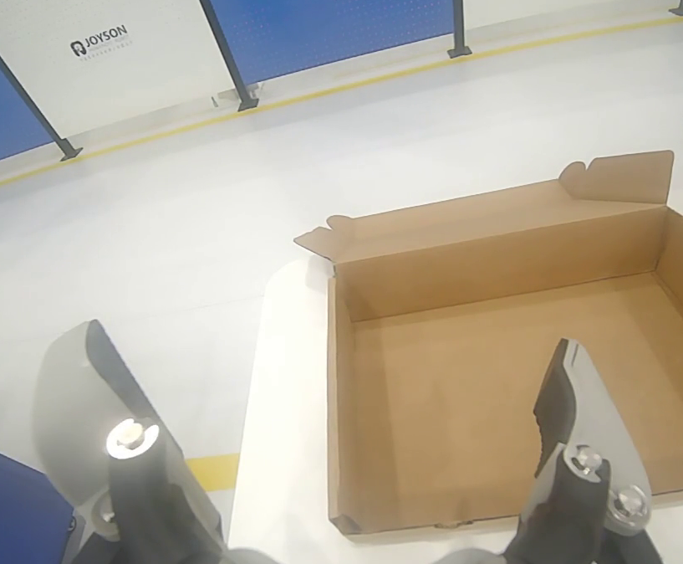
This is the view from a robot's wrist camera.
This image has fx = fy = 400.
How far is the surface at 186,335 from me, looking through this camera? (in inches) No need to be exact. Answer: 63 inches.
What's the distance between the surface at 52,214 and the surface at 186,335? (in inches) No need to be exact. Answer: 71 inches.
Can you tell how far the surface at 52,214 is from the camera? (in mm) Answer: 2688 millimetres.
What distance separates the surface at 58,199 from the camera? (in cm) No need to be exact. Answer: 285 centimetres.
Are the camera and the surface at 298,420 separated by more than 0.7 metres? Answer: No.
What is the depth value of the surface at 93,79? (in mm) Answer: 3045 millimetres.
